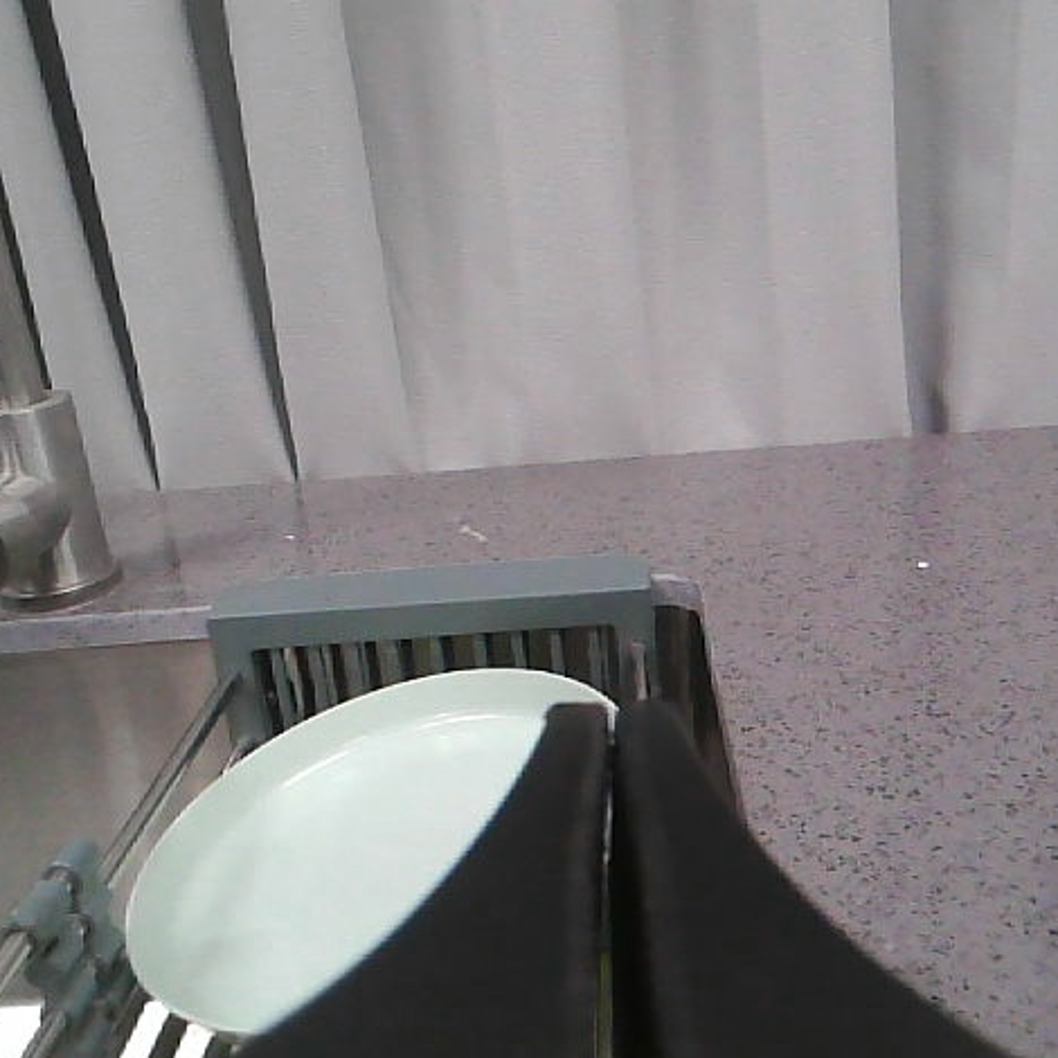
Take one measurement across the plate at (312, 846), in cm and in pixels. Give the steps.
Physical size: about 16.7 cm
Edges: (160, 999), (489, 669)
Apparent size = sqrt((489 - 160)^2 + (999 - 669)^2) = 466 px
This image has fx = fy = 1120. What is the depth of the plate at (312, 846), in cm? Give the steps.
Depth = focal length * physical size / apparent size = 1120 * 16.7 / 466 = 40.1 cm
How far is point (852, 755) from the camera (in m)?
0.33
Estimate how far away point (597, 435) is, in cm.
64.4
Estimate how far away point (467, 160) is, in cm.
59.8
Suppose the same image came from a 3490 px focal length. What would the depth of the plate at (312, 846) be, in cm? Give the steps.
Depth = focal length * physical size / apparent size = 3490 * 16.7 / 466 = 125.1 cm
